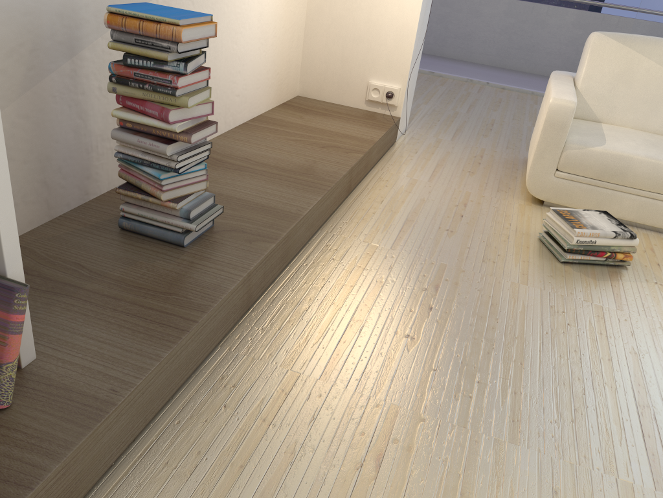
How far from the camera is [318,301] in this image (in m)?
1.98

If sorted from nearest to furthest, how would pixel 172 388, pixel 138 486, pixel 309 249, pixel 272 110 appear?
pixel 138 486 < pixel 172 388 < pixel 309 249 < pixel 272 110

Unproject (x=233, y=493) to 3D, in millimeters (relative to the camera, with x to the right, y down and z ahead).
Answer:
(-217, 539, 1270)

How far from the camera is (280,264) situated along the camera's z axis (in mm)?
2073

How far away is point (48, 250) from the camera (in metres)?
1.74

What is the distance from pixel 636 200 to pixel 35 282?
2709 millimetres

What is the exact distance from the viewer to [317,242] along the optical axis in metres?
2.37

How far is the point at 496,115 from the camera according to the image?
4760 mm

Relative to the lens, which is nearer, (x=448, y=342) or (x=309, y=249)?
(x=448, y=342)

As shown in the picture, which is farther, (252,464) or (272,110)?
(272,110)

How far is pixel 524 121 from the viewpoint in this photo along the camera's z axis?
4704 mm

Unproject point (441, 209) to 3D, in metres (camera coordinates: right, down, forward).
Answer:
(0.55, -0.20, 2.85)

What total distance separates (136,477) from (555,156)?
2.48 metres

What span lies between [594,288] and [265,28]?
2100 millimetres

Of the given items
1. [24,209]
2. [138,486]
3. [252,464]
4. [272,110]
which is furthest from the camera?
[272,110]

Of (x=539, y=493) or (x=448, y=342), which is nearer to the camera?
(x=539, y=493)

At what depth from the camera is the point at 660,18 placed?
519cm

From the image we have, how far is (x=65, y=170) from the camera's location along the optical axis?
75.5 inches

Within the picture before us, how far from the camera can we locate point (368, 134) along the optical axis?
3.25 m

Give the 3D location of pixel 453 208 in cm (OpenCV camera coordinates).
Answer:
(61, -20, 288)

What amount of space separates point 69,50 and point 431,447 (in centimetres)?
159

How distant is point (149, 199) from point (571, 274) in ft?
5.60

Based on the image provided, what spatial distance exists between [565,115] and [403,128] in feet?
4.07
